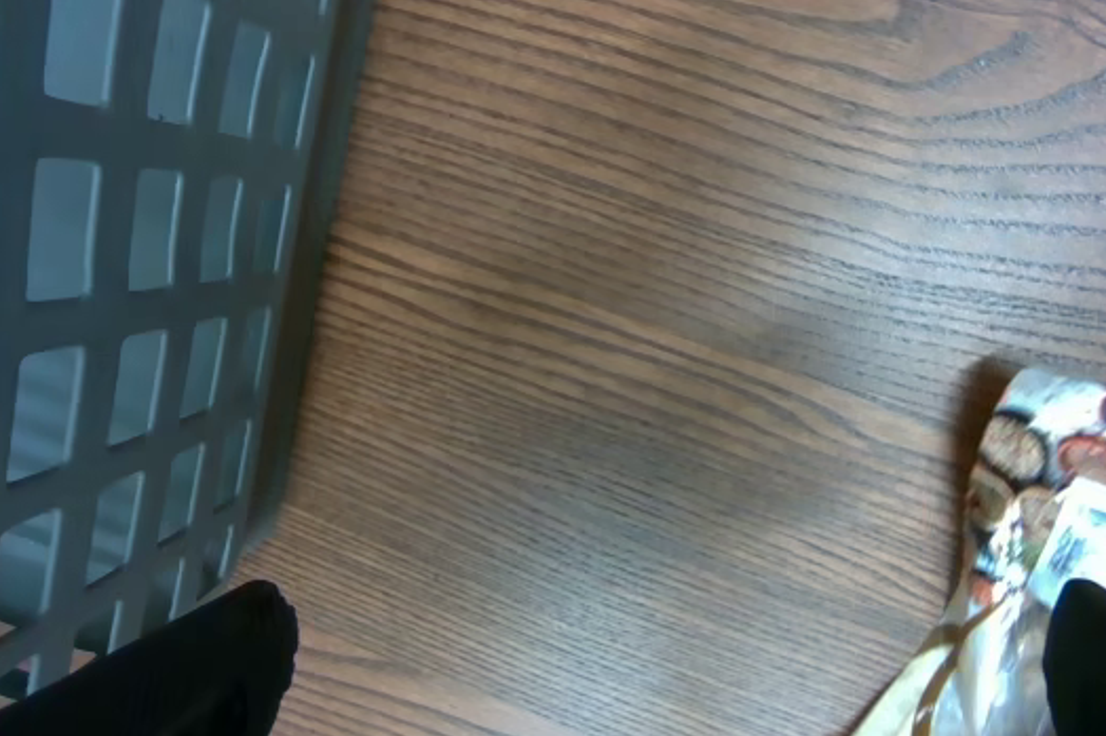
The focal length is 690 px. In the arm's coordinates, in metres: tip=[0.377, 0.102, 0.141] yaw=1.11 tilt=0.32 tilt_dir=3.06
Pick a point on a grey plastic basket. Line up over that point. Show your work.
Grey plastic basket: at (153, 93)
Going straight down, the gripper lands at: (705, 411)
Offset right in the image ≈ -0.112 m
Offset up in the image ≈ 0.085 m
Image right, in the arm's axes = (cos(yaw), sin(yaw)) = (cos(1.11), sin(1.11)) = (0.445, 0.896)
Image up, in the arm's axes = (-sin(yaw), cos(yaw)) = (-0.896, 0.445)
Move = offset right × image right + offset up × image up = -0.112 × (0.445, 0.896) + 0.085 × (-0.896, 0.445) = (-0.126, -0.063) m
Goal = tip + move = (0.377, 0.102) + (-0.126, -0.063) = (0.251, 0.039) m
Distance to move = √((-0.126)² + (-0.063)²) = 0.141 m
Lined up to begin with (within 0.02 m)? 0.141 ≥ 0.02, so no
